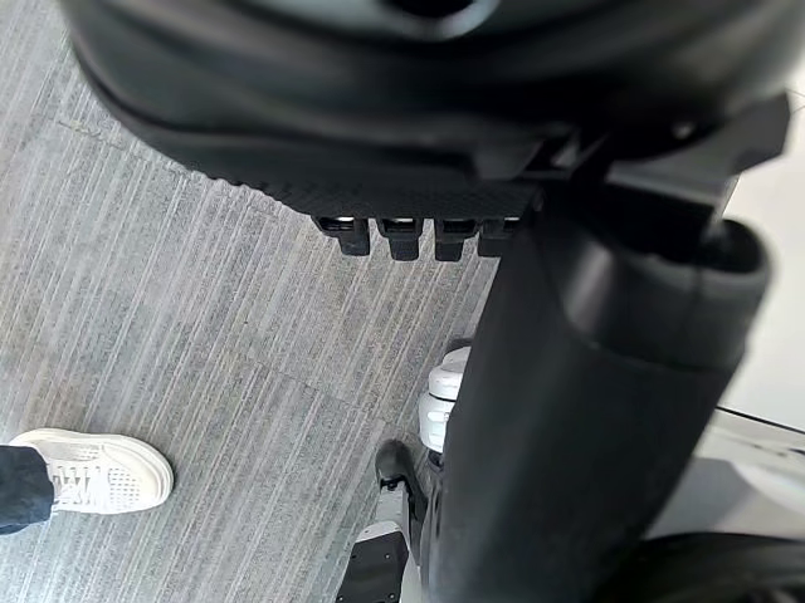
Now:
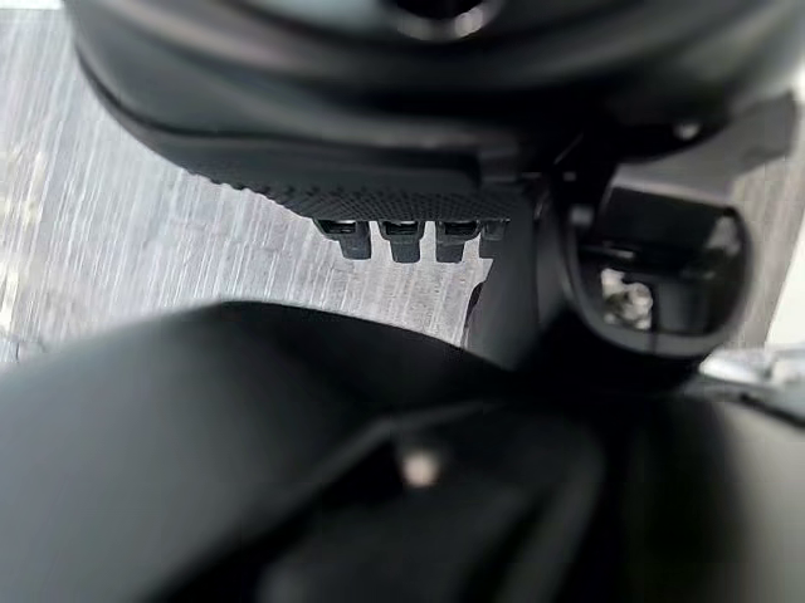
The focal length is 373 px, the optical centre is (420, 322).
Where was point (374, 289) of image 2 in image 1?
[294, 235]
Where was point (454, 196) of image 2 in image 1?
on the gripper
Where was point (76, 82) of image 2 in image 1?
out of view
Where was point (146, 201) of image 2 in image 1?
[31, 94]
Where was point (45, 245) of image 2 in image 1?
out of view
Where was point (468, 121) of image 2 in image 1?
on the gripper
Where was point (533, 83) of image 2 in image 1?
on the gripper
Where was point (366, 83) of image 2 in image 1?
on the gripper
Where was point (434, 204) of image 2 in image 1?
on the gripper
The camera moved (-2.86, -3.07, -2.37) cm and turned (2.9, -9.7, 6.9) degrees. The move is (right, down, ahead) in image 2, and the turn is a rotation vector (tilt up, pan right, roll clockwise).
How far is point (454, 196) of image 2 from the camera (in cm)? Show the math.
Same point in image 1: it moves with the camera, so can't triangulate
Estimated depth ≈ 6.6 cm
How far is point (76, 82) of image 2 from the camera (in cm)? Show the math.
Same point in image 1: out of view, so can't triangulate
Estimated depth ≈ 75.4 cm
